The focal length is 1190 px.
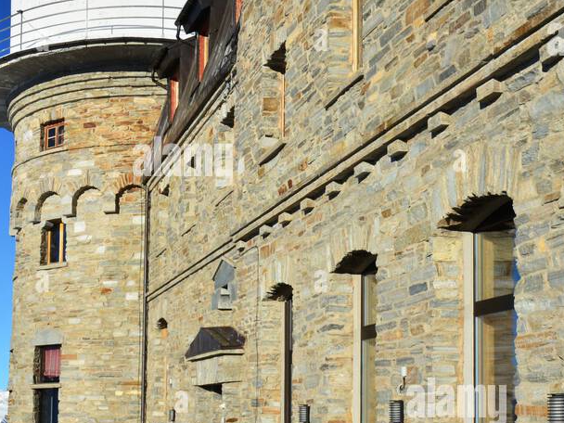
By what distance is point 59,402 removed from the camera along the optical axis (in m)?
26.6

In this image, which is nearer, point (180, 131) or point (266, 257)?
point (266, 257)

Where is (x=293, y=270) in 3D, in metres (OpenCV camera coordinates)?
(0.13, 0.69, 14.05)

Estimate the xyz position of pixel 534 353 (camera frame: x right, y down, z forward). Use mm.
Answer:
(1720, 973, 8326)

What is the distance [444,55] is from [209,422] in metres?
10.3

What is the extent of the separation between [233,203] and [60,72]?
11.5m

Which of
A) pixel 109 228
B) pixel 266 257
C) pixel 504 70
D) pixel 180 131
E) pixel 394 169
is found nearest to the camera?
pixel 504 70

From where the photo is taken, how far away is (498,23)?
29.3 ft

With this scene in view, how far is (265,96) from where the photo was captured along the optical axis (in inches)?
613

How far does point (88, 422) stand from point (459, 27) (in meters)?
18.5

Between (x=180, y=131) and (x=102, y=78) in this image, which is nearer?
(x=180, y=131)

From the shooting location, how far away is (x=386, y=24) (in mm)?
11298

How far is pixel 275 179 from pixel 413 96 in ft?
15.5

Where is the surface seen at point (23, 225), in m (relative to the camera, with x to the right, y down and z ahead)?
(-6.08, 0.34, 27.70)

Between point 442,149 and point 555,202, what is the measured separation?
5.93 ft

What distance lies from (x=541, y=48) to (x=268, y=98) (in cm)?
759

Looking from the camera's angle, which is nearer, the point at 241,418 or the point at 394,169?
the point at 394,169

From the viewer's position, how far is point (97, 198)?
2676 cm

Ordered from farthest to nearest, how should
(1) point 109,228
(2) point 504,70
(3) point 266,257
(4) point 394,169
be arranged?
(1) point 109,228
(3) point 266,257
(4) point 394,169
(2) point 504,70

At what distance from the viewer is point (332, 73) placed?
13.0 metres

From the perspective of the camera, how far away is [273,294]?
15237 millimetres

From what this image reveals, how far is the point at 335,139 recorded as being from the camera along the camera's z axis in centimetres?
1257

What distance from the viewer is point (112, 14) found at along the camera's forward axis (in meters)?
27.2
